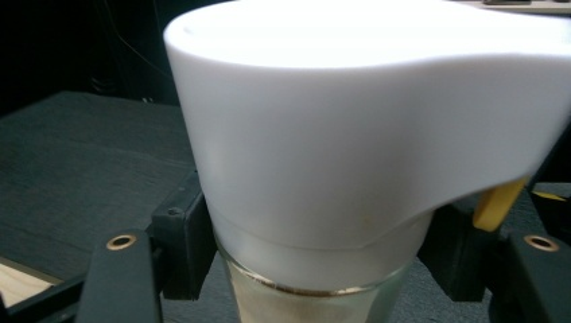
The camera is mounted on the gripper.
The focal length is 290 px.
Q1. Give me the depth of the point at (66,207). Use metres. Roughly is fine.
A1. 0.52 m

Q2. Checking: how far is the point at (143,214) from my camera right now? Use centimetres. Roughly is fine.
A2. 50 cm

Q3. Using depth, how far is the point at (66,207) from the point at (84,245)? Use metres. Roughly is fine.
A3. 0.12 m

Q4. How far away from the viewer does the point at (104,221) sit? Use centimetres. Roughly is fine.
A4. 49 cm

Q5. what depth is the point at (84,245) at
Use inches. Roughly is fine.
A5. 18 in

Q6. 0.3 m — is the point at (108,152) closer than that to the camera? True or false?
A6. false

